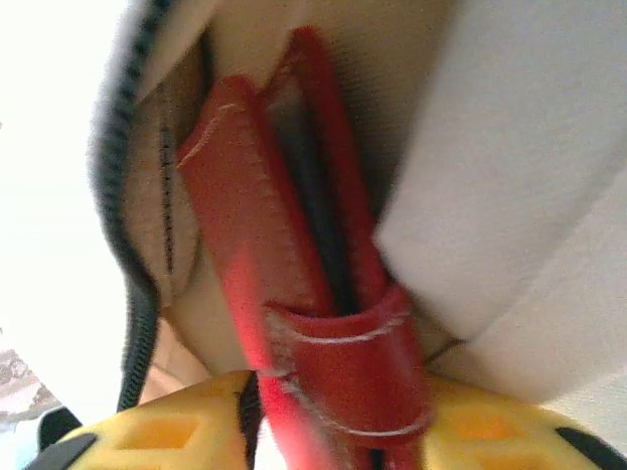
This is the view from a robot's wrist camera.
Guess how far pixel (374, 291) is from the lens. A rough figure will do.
6 cm.
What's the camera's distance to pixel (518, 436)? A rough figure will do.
6 cm.
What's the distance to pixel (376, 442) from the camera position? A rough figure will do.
6 cm.
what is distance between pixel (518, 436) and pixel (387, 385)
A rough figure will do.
2 cm.
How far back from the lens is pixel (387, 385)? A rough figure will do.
6 cm.
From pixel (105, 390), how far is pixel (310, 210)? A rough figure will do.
6 cm.
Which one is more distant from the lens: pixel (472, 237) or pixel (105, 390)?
Pixel (105, 390).
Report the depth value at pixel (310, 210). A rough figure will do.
6 cm.
